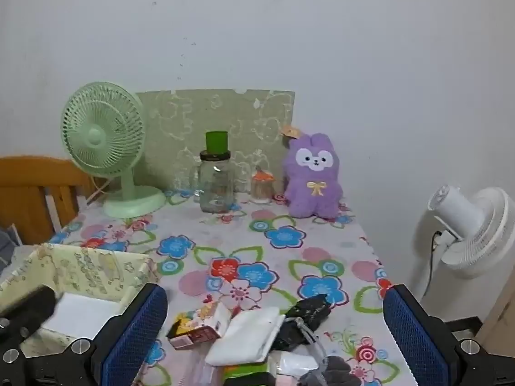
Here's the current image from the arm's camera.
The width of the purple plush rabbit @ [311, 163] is 12.1 cm.
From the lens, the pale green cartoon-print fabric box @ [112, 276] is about 32.7 cm away.
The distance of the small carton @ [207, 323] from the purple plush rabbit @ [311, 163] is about 46.5 cm.
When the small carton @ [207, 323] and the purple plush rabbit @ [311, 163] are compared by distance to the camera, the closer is the small carton.
